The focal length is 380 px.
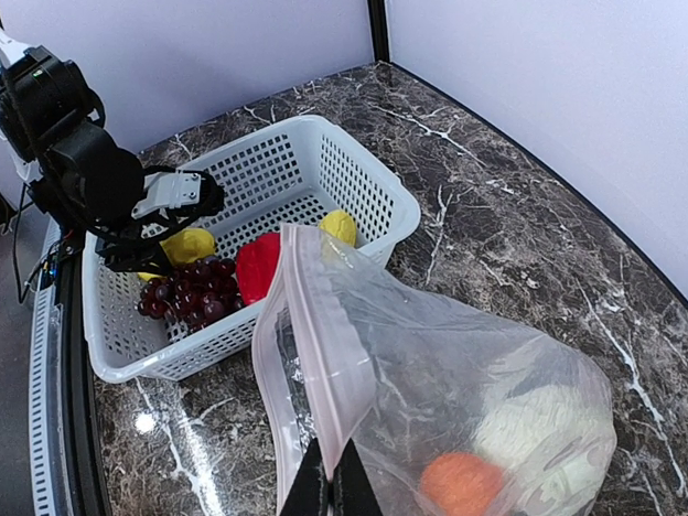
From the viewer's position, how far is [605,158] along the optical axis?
16.88 inches

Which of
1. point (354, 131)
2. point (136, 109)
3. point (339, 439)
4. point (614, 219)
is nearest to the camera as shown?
point (339, 439)

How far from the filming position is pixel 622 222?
441 mm

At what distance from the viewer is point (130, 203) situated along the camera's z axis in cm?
26.9

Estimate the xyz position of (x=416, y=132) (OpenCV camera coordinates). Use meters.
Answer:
(0.123, -0.211, 0.609)

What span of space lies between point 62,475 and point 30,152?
1.177ft

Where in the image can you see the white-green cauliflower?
(539,432)

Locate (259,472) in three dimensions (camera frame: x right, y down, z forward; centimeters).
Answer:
(-7.8, 20.2, 31.1)

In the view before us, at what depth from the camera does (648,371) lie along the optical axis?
30.8 cm

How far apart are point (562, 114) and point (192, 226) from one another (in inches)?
22.05

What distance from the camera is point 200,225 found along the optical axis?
1.619 feet

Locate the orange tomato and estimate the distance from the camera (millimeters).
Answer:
(460,485), 228 millimeters

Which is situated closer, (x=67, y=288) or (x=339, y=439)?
(x=339, y=439)

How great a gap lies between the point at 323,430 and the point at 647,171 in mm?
512

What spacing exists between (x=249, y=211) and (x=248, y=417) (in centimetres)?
28.4

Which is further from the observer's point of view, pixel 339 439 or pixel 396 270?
pixel 396 270

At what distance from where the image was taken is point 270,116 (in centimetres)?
71.1

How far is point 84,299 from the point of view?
33.0 centimetres

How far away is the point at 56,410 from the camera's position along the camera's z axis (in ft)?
1.175
